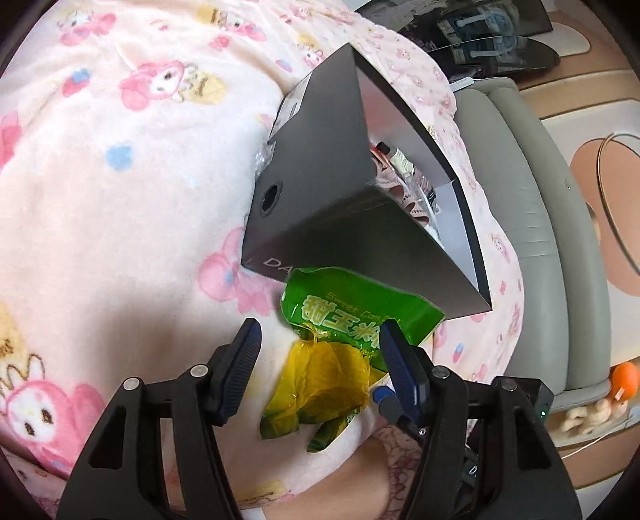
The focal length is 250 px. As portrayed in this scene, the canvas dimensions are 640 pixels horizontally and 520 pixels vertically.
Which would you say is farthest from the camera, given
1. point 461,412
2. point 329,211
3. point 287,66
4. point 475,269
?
point 475,269

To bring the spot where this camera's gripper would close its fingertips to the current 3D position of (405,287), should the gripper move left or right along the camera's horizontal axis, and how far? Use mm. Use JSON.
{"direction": "right", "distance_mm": 64}

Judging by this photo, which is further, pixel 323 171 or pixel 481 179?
pixel 481 179

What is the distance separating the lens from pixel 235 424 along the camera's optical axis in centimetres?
11.8

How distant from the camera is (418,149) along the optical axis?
318mm

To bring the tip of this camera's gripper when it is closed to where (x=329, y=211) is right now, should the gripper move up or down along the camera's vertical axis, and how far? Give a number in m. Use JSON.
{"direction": "up", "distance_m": 0.057}

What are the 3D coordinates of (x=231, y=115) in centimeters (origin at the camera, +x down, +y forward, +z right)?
(-13.1, 18.4, -7.8)

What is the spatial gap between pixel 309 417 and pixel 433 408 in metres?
0.110

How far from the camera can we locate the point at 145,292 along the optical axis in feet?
0.351

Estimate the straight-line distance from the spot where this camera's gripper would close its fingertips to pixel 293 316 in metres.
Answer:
0.034

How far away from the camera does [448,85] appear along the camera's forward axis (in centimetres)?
79.3

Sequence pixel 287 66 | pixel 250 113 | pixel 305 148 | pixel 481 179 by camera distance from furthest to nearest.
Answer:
pixel 481 179
pixel 287 66
pixel 250 113
pixel 305 148

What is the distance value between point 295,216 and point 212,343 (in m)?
0.087

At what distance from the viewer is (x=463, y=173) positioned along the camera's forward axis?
611mm

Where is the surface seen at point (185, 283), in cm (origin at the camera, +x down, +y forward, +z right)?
(1.3, 12.6, -7.6)

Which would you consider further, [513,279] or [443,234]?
[513,279]

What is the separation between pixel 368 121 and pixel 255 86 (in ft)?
0.513

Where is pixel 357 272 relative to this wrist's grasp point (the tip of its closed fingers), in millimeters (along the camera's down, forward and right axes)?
(-28, 24, 25)

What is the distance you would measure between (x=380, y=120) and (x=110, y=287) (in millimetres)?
337

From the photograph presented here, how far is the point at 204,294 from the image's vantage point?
0.134 meters

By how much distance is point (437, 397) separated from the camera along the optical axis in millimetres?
65

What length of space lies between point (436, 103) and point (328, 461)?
1107mm

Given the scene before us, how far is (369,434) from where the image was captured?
0.206 meters

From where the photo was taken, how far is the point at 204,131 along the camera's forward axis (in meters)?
0.162

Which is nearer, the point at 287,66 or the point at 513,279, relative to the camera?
the point at 287,66

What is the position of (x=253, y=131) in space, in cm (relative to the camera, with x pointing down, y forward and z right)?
(-11.9, 19.7, -5.9)

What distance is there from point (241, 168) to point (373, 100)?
20.1cm
